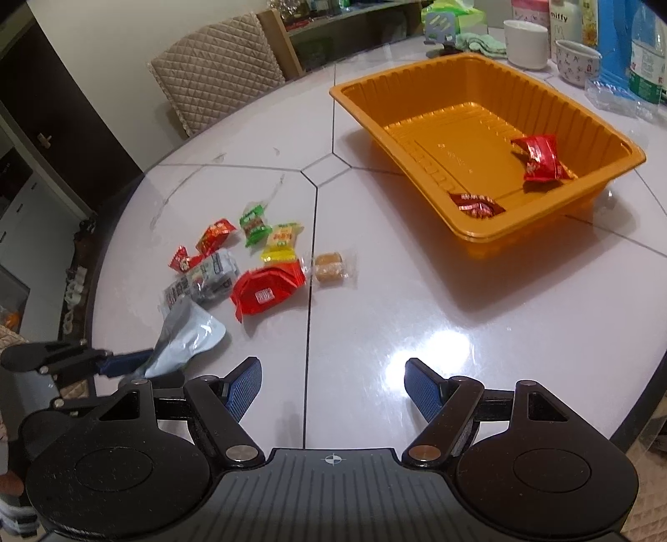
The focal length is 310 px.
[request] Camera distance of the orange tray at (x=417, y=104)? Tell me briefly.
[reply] The camera is separated from the orange tray at (x=417, y=104) by 13.0 in.
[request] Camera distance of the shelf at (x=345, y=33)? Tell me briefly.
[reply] The camera is separated from the shelf at (x=345, y=33) by 44.6 in.
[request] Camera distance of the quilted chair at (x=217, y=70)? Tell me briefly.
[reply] The camera is separated from the quilted chair at (x=217, y=70) by 34.6 in.
